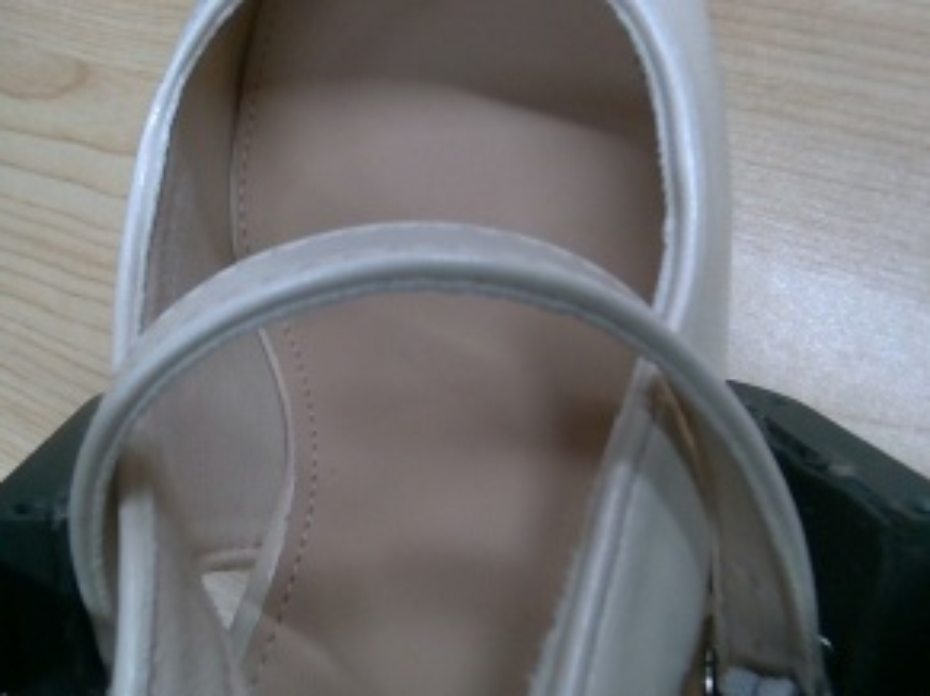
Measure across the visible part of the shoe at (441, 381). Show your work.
Physical size: about 5.7 cm
Endpoints: (113, 381), (720, 381)
Size in pixels = 720 - 113 = 607 px
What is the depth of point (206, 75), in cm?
9.5
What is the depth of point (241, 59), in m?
0.102
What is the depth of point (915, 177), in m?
0.100
